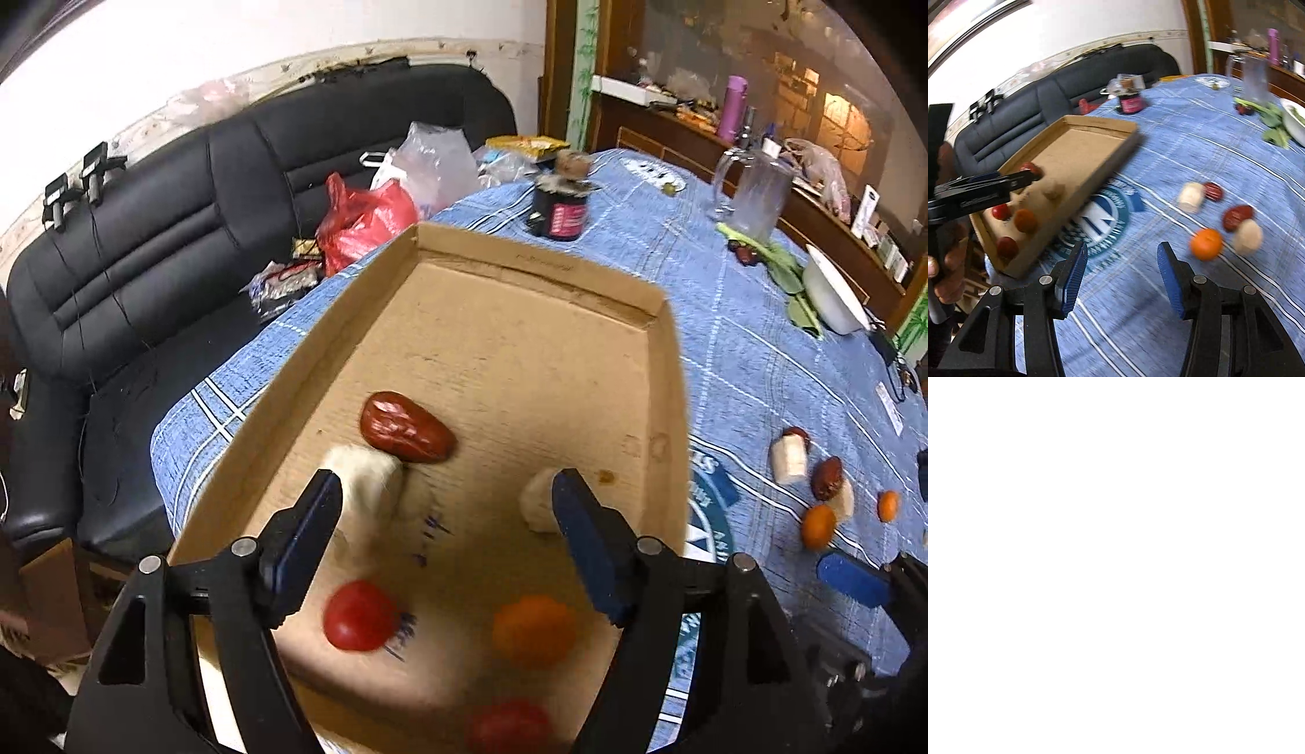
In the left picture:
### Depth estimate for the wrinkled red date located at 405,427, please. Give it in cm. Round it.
16

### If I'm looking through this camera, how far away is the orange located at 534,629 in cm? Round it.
11

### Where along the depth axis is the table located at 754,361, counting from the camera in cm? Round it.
23

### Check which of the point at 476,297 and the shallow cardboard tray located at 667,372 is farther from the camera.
point at 476,297

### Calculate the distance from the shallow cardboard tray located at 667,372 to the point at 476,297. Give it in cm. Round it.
14

